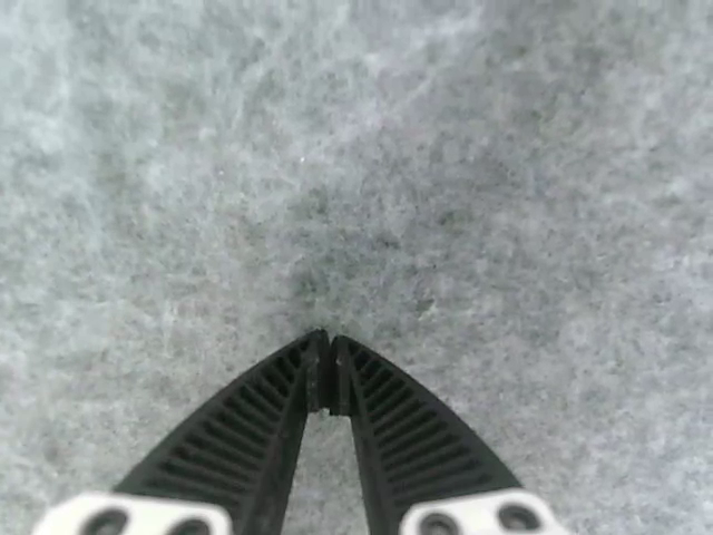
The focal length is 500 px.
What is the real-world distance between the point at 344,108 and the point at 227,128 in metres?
0.027

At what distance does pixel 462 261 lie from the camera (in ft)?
0.414

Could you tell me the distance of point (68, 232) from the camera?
117mm

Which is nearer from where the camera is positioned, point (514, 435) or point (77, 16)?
point (77, 16)

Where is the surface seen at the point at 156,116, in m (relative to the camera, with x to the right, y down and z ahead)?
(-0.044, -0.033, 0.114)

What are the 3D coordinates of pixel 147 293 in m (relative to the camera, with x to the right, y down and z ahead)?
(-0.049, 0.007, 0.121)

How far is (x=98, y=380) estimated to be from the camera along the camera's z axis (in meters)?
0.124

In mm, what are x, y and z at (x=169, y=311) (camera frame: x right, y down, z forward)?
(-44, 12, 122)

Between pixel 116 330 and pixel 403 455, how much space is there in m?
0.076

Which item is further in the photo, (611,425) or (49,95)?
(611,425)

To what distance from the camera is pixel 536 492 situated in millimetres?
140

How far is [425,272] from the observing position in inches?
4.95

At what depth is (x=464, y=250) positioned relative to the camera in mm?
126

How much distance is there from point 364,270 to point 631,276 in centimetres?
6.9

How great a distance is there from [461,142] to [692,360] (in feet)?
0.286

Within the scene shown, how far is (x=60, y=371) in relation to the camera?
123 mm

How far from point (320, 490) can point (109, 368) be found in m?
0.062

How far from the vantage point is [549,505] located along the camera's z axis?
14.1 cm

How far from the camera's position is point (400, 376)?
0.352 feet

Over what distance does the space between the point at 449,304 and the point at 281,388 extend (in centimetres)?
4.7
